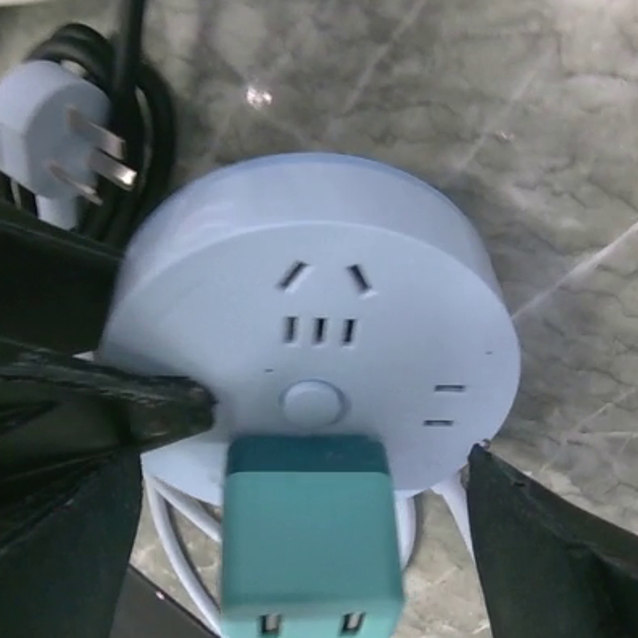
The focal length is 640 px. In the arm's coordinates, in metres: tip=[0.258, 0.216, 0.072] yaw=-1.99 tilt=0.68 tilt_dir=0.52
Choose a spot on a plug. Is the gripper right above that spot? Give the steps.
Plug: at (313, 579)
Where the gripper would land: (300, 462)
Gap right in the picture ≈ 0.017 m
Gap up in the picture ≈ -0.011 m
Picture right, in the arm's axes = (cos(yaw), sin(yaw)) = (cos(-1.99), sin(-1.99)) = (-0.407, -0.913)
Picture up, in the arm's axes = (-sin(yaw), cos(yaw)) = (0.913, -0.407)
Move = gap right × picture right + gap up × picture up = 0.017 × (-0.407, -0.913) + (-0.011) × (0.913, -0.407) = (-0.017, -0.011) m
Goal = tip + move = (0.258, 0.216) + (-0.017, -0.011) = (0.241, 0.205) m
Length of the move = √((-0.017)² + (-0.011)²) = 0.02025 m
Lined up (within 0.02 m)? 0.02025 ≥ 0.02, so no
